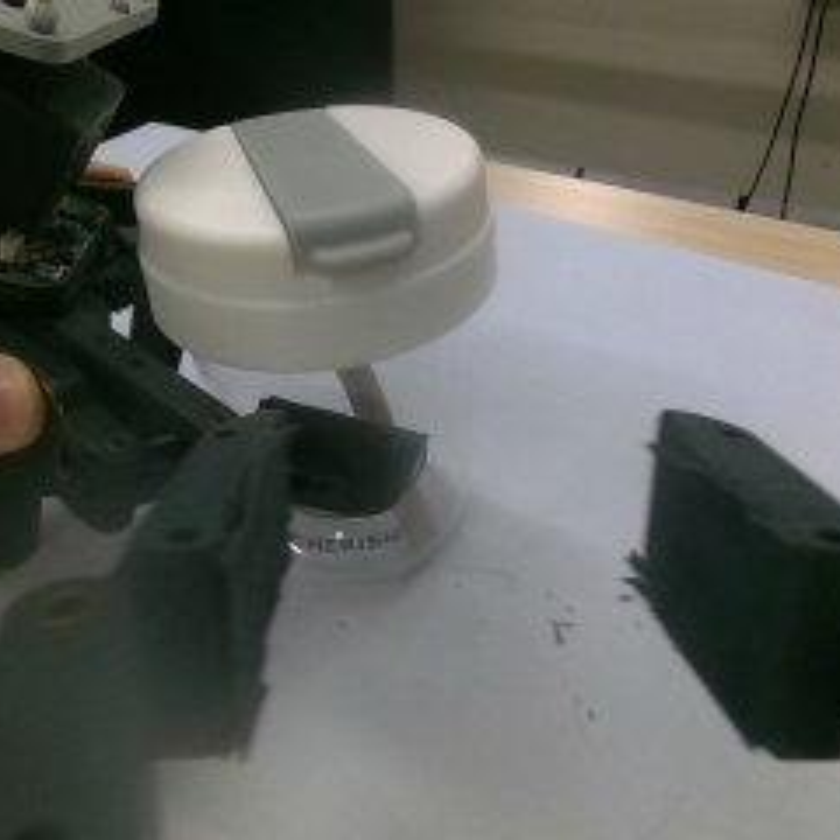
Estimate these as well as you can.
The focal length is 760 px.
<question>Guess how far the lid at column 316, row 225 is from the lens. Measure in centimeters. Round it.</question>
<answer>about 14 centimeters</answer>
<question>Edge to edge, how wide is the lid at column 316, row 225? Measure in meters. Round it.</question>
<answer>about 0.07 meters</answer>
